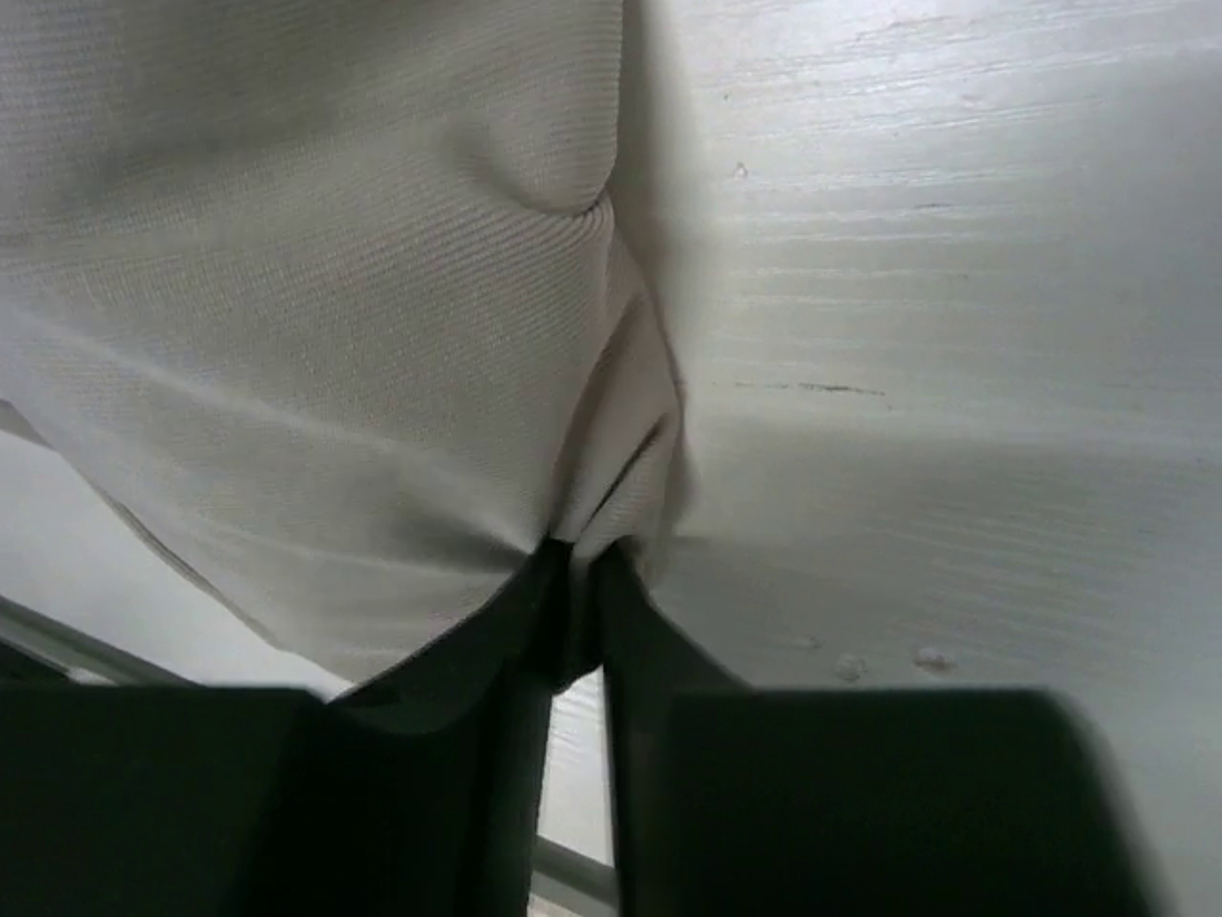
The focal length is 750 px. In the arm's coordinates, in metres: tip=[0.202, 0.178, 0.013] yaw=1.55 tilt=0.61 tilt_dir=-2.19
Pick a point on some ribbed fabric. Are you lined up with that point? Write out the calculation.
Ribbed fabric: pixel (329, 316)
Spot straight below the gripper: (590, 542)
Gap right in the image ~ -0.029 m
Gap up in the image ~ 0.052 m
Image right, in the arm's axes = (cos(yaw), sin(yaw)) = (cos(1.55), sin(1.55)) = (0.021, 1.000)
Image up, in the arm's axes = (-sin(yaw), cos(yaw)) = (-1.000, 0.021)
Move = gap right * image right + gap up * image up = -0.029 * (0.021, 1.000) + 0.052 * (-1.000, 0.021) = (-0.053, -0.028) m
Target = tip + move = (0.202, 0.178) + (-0.053, -0.028) = (0.149, 0.150) m
Distance to move = sqrt((-0.053)**2 + (-0.028)**2) = 0.060 m
Lined up (within 0.02 m)? 0.060 >= 0.02, so no
